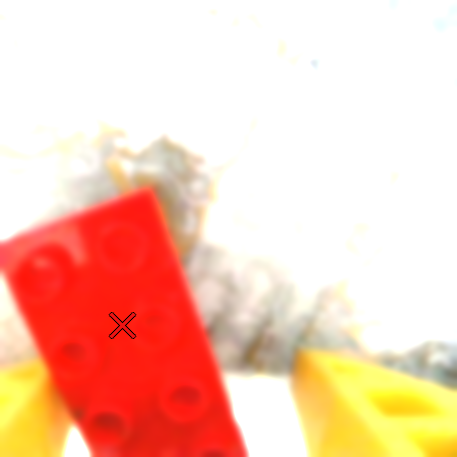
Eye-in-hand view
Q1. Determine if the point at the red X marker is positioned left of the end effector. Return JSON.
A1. {"result": true}

